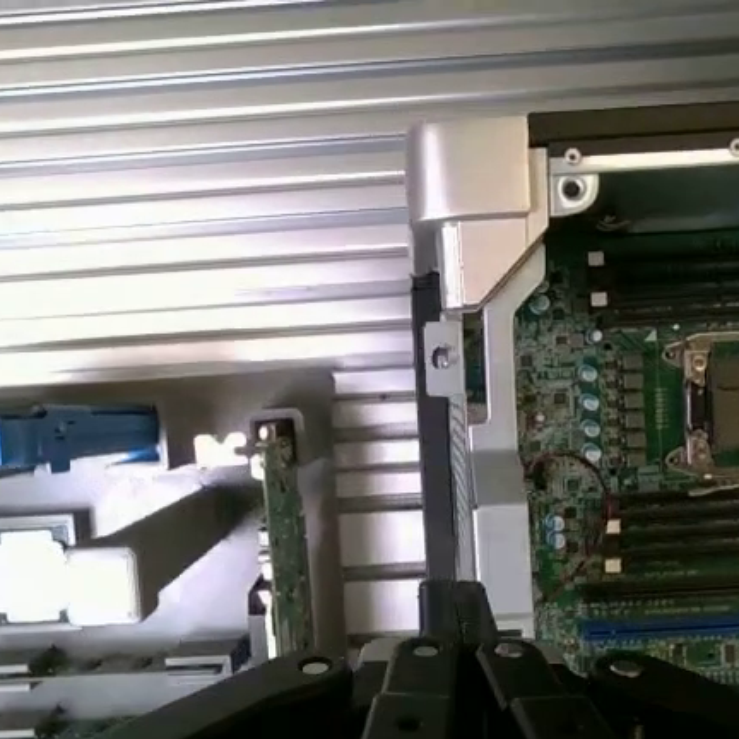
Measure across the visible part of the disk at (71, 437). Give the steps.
Actual size ≈ 2.2 cm
Edge pixels: (70, 405), (72, 460)
Apparent size = √((72 - 70)² + (460 - 405)²) = 55 px
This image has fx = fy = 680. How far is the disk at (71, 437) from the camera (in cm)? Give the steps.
Depth = focal length · actual size / apparent size = 680 · 2.2 / 55 = 27.2 cm
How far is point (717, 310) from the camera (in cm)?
35.1
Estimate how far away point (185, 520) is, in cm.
30.5
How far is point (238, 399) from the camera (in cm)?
37.4
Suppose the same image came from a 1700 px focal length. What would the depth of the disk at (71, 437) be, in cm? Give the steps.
Depth = focal length · actual size / apparent size = 1700 · 2.2 / 55 = 68.0 cm
